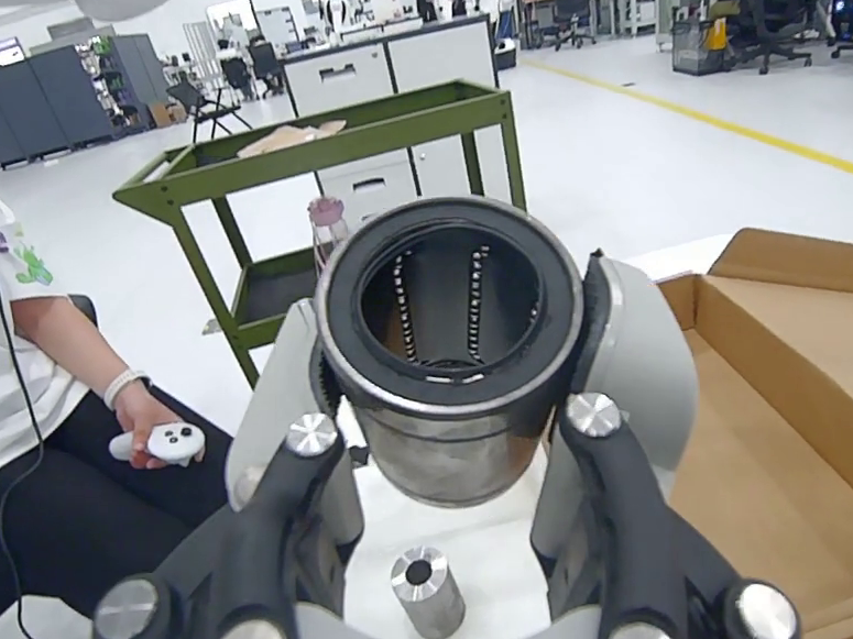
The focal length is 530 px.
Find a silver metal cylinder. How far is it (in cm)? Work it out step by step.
Pixel: (423, 577)
Edges: (409, 549), (446, 637)
Size in the image = √((446 − 409)² + (637 − 549)²) = 95 px
True size ≈ 6.1 cm
Depth = focal length × true size / size in the image = 530 × 6.1 / 95 = 34.0 cm
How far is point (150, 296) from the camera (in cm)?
255.1
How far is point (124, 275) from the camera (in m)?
2.856
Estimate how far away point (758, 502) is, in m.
0.365
